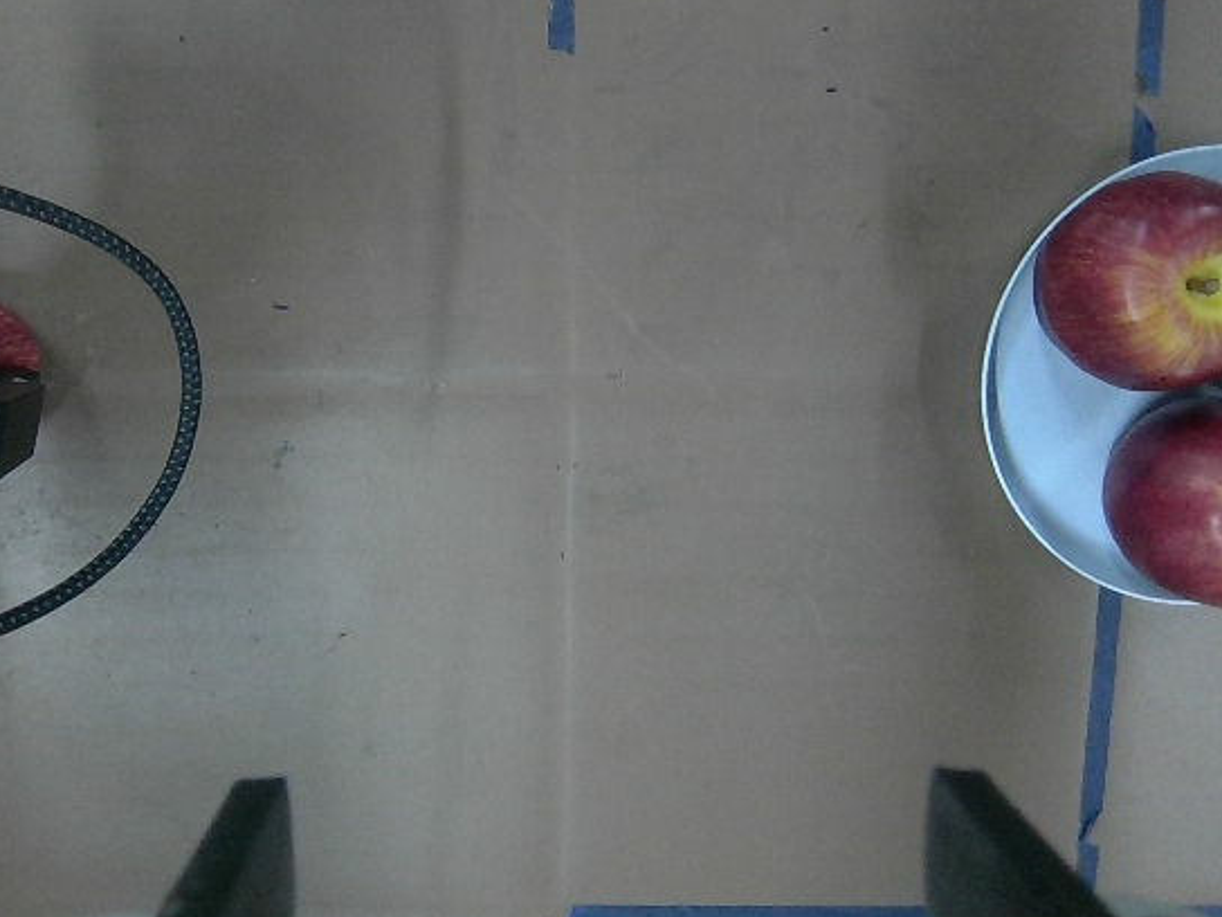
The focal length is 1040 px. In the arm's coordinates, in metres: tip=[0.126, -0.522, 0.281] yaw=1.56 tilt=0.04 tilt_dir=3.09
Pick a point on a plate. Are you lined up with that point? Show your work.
Plate: pixel (1052, 421)
Going straight down, the gripper lands at: (559, 523)
Offset right in the picture: about 0.202 m
Offset up in the picture: about 0.039 m
Picture right, in the arm's axes = (cos(yaw), sin(yaw)) = (cos(1.56), sin(1.56)) = (0.011, 1.000)
Picture up, in the arm's axes = (-sin(yaw), cos(yaw)) = (-1.000, 0.011)
Move = offset right * picture right + offset up * picture up = 0.202 * (0.011, 1.000) + 0.039 * (-1.000, 0.011) = (-0.037, 0.202) m
New position = tip + move = (0.126, -0.522) + (-0.037, 0.202) = (0.089, -0.320) m
Distance to move = sqrt((-0.037)^2 + 0.202^2) = 0.205 m
Lined up (within 0.02 m)? 0.205 >= 0.02, so no
